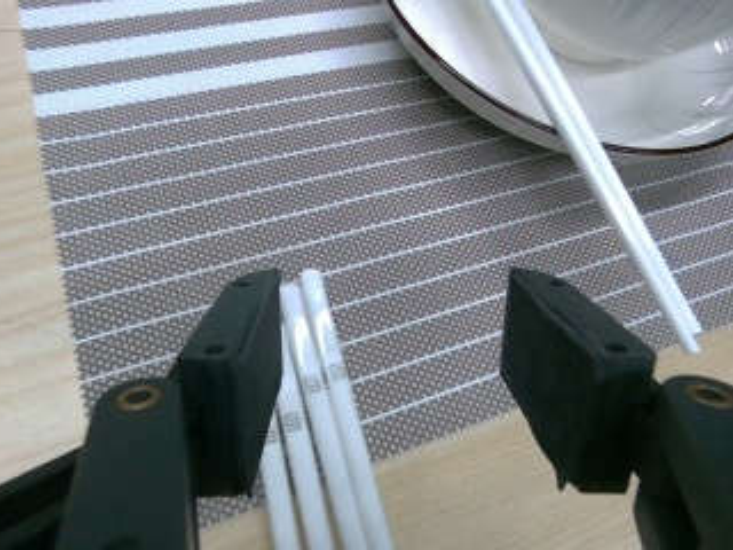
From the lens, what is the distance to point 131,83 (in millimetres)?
193

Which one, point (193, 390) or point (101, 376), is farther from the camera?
point (101, 376)

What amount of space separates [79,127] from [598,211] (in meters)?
0.206

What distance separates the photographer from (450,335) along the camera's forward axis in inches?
6.80

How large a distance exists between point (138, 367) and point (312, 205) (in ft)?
0.266

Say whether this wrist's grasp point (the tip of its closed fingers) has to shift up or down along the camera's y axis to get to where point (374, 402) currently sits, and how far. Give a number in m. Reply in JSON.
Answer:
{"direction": "down", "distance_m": 0.033}

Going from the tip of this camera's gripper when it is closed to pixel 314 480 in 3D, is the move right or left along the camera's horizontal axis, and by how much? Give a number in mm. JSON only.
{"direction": "left", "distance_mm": 22}

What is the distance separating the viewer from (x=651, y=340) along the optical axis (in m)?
0.185

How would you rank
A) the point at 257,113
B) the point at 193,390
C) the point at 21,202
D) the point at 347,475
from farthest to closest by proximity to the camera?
the point at 257,113 > the point at 21,202 > the point at 347,475 > the point at 193,390

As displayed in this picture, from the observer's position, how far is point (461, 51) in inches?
8.55

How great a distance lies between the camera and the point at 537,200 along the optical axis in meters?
0.202

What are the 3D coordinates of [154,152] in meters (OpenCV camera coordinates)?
(-0.078, -0.045, 0.182)

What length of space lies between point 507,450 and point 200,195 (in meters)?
0.136

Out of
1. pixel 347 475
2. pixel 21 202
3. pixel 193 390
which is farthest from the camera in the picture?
pixel 21 202

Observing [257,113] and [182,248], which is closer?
[182,248]

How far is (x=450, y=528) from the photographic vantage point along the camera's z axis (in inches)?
5.85

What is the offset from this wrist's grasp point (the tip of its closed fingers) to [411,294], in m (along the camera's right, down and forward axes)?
(0.008, -0.001, 0.063)

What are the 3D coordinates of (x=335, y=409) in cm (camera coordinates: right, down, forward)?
(-0.9, 4.0, 15.0)

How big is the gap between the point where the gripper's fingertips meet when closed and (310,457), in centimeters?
5.9

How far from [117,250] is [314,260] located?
0.217 feet

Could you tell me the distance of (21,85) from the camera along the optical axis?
7.27 inches

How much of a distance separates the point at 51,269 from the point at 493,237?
155 millimetres

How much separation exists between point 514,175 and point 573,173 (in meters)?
0.028

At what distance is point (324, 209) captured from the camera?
0.604 ft

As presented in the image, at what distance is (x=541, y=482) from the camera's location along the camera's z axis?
15.8 cm

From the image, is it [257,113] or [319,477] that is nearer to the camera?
[319,477]

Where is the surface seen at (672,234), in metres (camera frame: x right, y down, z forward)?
(0.126, -0.017, 0.207)
